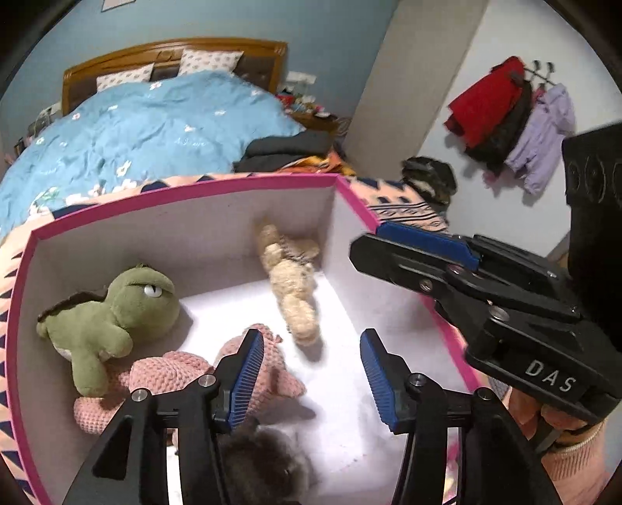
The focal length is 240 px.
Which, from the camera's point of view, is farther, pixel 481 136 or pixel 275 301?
pixel 481 136

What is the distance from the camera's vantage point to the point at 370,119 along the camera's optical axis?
5.650 feet

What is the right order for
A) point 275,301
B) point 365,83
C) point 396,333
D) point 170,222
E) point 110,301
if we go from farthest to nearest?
1. point 365,83
2. point 275,301
3. point 396,333
4. point 170,222
5. point 110,301

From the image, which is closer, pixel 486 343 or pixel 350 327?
pixel 486 343

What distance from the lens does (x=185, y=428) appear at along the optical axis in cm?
5.0

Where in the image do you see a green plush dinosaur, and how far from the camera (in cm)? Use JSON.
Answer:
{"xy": [113, 319], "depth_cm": 11.7}

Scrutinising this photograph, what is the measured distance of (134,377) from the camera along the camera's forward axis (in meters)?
0.112

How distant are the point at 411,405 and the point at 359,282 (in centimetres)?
16.7

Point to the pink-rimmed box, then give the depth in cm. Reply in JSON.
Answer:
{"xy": [187, 190], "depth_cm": 15.3}

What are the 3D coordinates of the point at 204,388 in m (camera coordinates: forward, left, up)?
(0.069, 0.037, -0.039)

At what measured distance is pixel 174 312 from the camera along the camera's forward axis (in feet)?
0.532

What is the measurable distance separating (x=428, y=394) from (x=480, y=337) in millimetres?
27

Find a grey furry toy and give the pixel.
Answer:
(264, 466)

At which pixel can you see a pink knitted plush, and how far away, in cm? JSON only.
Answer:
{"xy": [175, 377], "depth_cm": 12.0}

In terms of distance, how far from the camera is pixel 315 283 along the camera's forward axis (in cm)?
25.8

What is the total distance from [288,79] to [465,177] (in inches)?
60.05

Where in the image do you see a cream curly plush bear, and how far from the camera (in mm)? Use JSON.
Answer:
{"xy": [294, 284], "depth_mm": 206}

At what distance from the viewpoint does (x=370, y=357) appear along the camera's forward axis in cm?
9.6

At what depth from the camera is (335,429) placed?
174mm

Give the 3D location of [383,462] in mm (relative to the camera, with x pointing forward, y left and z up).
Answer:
(160, -64, -170)

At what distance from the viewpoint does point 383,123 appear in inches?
63.60

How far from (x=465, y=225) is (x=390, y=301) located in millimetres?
1448
